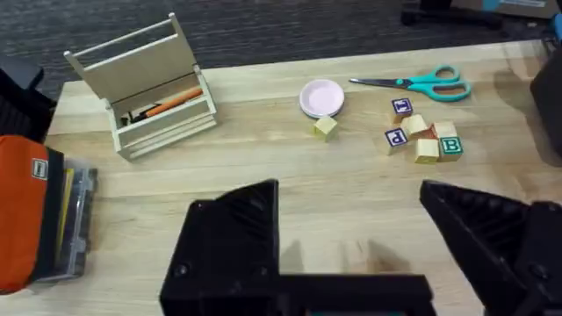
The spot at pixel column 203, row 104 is 0.033 m above the table.
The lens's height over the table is 0.498 m.
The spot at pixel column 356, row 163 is 0.000 m above the table.
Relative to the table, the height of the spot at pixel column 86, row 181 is 0.025 m.
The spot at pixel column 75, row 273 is 0.018 m above the table.
